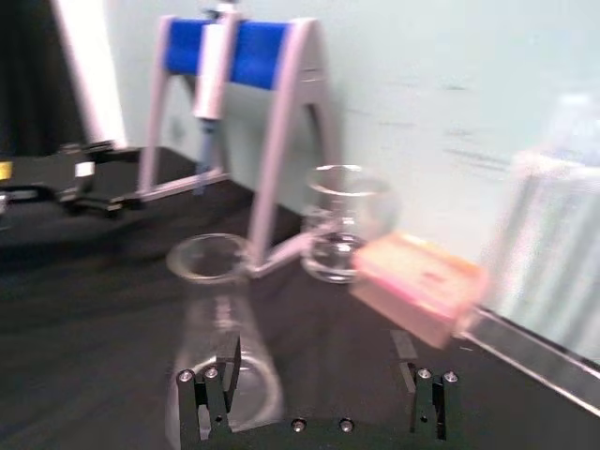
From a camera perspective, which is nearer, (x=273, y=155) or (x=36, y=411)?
(x=36, y=411)

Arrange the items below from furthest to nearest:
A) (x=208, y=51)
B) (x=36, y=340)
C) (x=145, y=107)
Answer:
(x=145, y=107)
(x=208, y=51)
(x=36, y=340)

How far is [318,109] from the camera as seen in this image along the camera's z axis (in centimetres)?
40.6

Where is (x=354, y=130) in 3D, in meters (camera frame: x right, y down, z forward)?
(0.072, -0.119, 0.464)

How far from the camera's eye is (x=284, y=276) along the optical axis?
44.3 cm

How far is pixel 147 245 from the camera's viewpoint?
48.6cm

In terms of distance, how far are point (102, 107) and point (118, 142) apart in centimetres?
10.2

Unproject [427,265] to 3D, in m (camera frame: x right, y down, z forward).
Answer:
(0.134, 0.042, 0.382)

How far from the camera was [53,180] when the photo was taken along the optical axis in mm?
361

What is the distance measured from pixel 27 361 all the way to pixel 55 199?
0.151 metres

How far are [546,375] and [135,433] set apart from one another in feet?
1.136

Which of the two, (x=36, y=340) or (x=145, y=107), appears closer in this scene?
(x=36, y=340)

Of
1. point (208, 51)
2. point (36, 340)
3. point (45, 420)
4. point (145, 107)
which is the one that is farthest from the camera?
point (145, 107)

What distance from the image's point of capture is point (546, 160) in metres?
0.317

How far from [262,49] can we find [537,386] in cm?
42.1

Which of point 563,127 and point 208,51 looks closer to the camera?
point 563,127

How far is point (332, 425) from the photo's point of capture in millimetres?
106

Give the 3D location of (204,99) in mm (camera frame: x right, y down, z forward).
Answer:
(-109, -147, 432)

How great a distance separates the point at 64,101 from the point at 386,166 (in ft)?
2.864

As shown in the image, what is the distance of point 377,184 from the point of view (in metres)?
0.428

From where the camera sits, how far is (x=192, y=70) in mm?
496

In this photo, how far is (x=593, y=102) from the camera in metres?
0.286

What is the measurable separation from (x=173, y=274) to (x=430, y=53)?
0.366 meters
